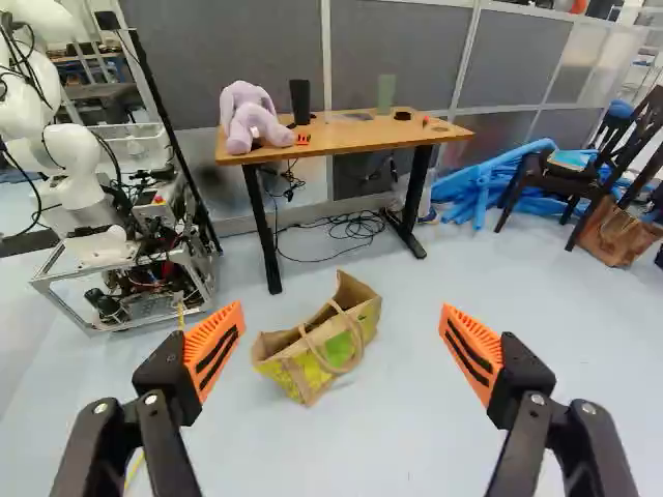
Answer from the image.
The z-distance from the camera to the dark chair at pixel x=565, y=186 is 1.38 m.
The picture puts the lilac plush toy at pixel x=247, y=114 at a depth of 0.80 m.
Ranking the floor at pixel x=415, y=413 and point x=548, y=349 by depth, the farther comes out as point x=548, y=349.
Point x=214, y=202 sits 1.52 m from the camera.
